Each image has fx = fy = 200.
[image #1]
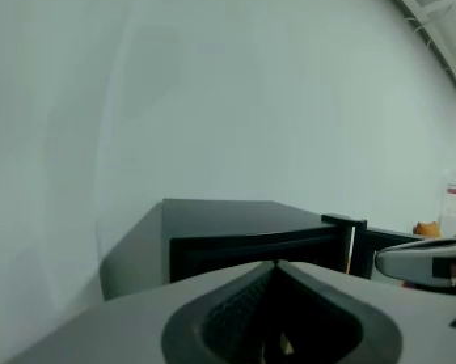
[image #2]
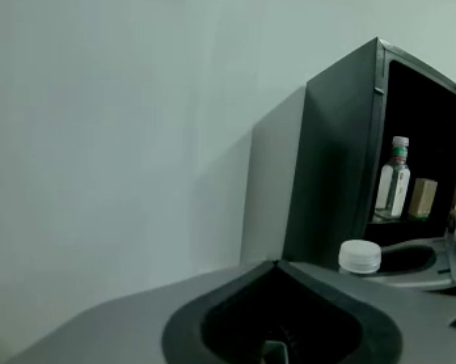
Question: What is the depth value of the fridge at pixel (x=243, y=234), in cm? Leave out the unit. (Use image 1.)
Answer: 30.1

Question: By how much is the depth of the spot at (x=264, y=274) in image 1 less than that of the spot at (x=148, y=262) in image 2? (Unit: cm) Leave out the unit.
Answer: 53.5

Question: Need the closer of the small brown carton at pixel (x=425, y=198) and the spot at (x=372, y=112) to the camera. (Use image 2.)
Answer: spot at (x=372, y=112)

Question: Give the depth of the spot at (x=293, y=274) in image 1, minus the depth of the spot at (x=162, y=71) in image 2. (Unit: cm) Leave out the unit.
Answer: -42.2

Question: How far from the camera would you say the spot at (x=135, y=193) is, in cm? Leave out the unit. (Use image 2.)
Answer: 58.2

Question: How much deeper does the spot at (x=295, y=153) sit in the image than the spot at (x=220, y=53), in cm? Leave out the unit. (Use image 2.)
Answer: 12.9

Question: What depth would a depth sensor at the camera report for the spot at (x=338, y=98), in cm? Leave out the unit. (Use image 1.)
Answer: 77.7

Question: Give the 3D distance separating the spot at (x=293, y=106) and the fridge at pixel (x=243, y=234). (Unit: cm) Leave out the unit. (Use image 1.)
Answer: 59.8

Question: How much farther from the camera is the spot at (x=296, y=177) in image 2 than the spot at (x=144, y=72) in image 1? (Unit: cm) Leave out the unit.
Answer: 10.0

